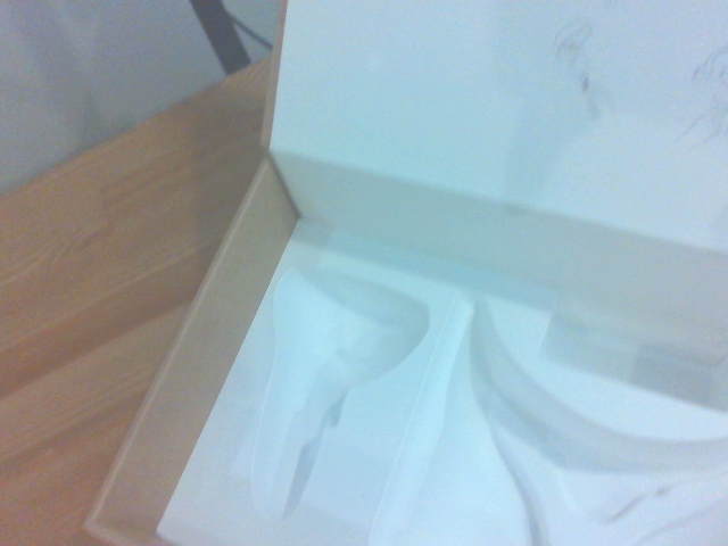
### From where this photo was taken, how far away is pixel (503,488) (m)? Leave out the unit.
0.385

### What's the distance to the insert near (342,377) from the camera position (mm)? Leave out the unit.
427

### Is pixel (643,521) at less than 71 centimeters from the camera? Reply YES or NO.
YES

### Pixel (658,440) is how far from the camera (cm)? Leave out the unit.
37.7

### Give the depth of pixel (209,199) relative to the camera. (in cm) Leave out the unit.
51.0

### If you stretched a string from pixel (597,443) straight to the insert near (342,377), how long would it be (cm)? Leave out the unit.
15.2

